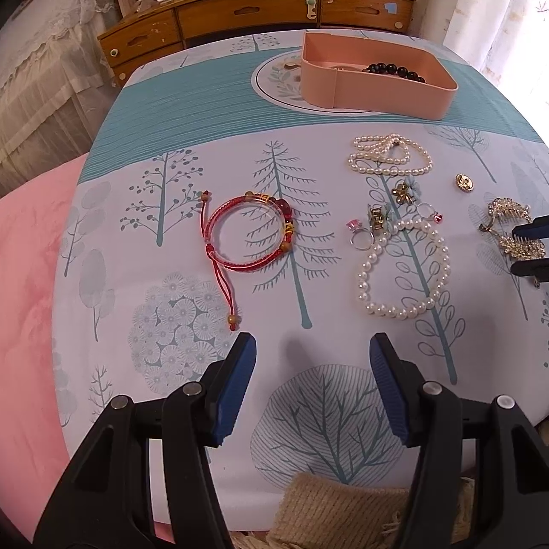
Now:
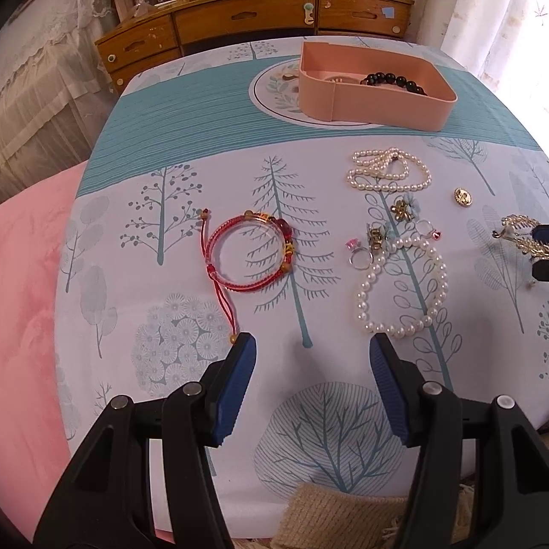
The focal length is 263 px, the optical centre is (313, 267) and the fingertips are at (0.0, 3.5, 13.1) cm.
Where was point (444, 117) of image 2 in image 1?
[446, 106]
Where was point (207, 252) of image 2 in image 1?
[206, 232]
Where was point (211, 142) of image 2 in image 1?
[213, 128]
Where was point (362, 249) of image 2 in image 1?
[363, 229]
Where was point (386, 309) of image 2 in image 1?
[388, 289]
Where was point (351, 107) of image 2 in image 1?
[353, 95]
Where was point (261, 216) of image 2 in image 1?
[262, 197]
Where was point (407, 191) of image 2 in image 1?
[408, 175]
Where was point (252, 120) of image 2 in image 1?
[254, 107]
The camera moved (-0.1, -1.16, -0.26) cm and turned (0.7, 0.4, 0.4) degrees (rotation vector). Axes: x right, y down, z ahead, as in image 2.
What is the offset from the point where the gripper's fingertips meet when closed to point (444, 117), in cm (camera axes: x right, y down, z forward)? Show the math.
In image 1: (446, 106)
Lens distortion: too large to triangulate
Depth ≈ 23.1 cm
Right of the camera ≈ 14.6 cm
Down from the camera ≈ -16.6 cm
From the fingertips = (right, down, depth) - fingertips = (14.6, -16.6, 23.1) - (0.0, 3.5, 13.1) = (14.6, -20.1, 10.0) cm
Between the fingers? no
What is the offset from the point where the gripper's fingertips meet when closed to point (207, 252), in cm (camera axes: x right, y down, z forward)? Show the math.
In image 1: (206, 232)
Lens distortion: too large to triangulate
Depth ≈ 18.0 cm
Right of the camera ≈ -7.8 cm
Down from the camera ≈ -1.1 cm
From the fingertips = (right, down, depth) - fingertips = (-7.8, -1.1, 18.0) - (0.0, 3.5, 13.1) = (-7.8, -4.6, 4.9) cm
Between the fingers? no
